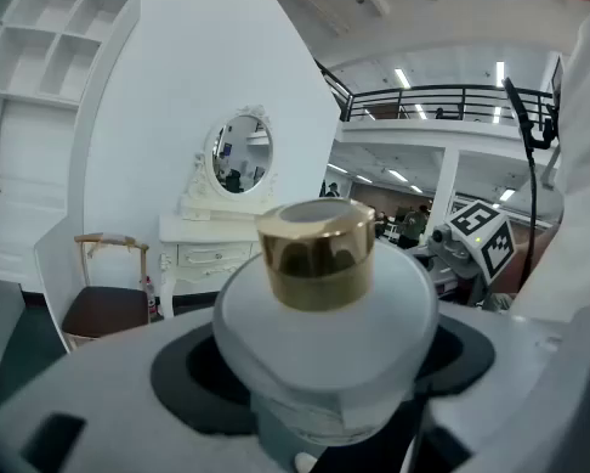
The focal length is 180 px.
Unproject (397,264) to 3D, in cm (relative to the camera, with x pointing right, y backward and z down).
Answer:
(5.5, -9.0, 1.6)

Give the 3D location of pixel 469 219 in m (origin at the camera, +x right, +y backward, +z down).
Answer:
(0.235, -0.183, -0.017)

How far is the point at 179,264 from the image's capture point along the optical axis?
952 millimetres

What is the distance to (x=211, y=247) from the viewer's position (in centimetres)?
103.7

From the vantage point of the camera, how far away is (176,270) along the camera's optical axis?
95.4 centimetres

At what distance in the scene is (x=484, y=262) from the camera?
0.493 ft

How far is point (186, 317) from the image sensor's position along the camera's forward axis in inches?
3.43

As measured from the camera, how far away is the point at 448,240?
202 mm

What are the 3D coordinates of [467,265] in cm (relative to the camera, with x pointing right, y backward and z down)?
(21.1, -17.0, 4.3)

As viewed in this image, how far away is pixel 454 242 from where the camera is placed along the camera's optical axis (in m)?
0.195

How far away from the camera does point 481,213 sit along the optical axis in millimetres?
173

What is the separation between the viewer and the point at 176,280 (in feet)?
3.182
